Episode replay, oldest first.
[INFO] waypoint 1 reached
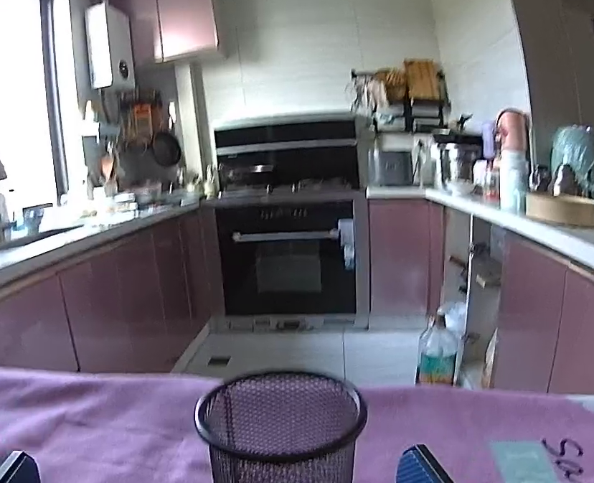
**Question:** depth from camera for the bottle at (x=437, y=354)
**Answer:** Somewhere near 1.69 metres.

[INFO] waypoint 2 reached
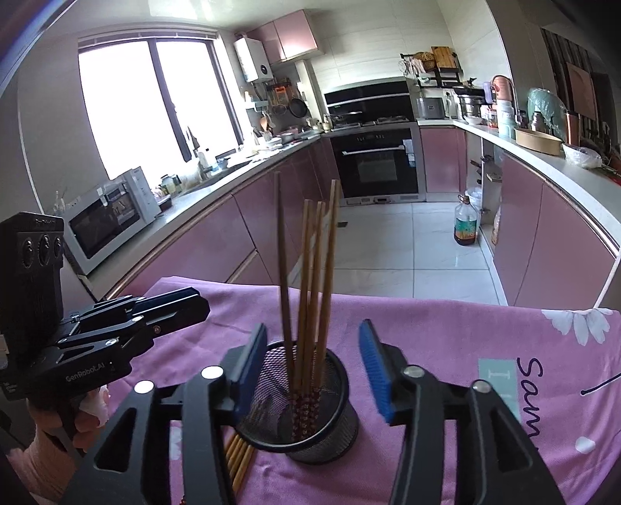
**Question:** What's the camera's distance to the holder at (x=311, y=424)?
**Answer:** 0.15 metres, roughly.

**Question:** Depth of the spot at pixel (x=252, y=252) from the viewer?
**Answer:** Somewhere near 1.16 metres.

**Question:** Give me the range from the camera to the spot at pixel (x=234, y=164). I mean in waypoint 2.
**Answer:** Looks like 1.58 metres.

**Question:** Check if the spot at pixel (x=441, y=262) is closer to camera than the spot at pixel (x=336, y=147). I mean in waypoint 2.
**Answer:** yes

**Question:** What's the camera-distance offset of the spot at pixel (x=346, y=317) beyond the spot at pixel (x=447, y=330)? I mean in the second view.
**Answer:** Something like 0.06 metres.

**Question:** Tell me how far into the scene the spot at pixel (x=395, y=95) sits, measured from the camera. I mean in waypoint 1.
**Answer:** It's 2.71 metres away.

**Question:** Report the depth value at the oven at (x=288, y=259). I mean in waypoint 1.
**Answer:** Estimated at 2.43 metres.

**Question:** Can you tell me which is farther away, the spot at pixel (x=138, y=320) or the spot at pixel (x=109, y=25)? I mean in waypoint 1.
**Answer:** The spot at pixel (x=109, y=25) is the farther one.

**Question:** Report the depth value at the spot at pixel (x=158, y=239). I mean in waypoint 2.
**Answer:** It's roughly 0.68 metres from the lens.

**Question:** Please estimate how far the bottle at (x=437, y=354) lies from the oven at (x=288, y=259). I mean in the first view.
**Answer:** I'd say 1.02 metres.

